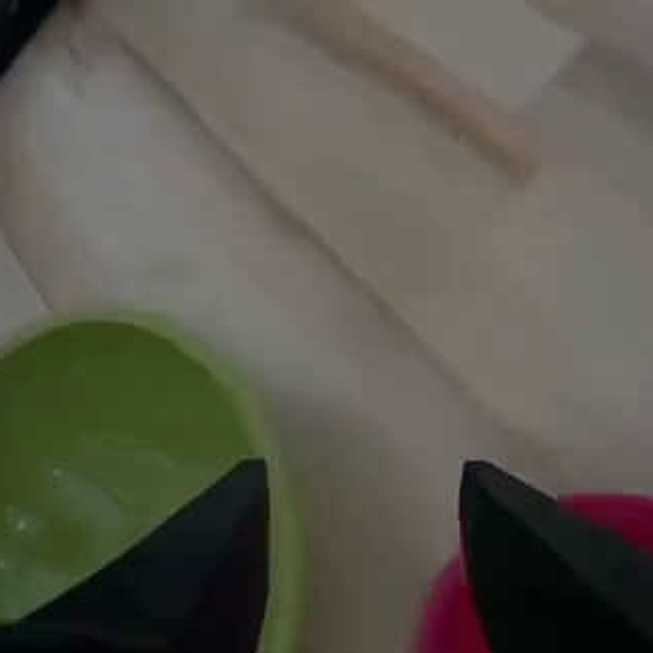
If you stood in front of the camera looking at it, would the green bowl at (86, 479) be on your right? Yes
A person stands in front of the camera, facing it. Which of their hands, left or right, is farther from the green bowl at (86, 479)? Left
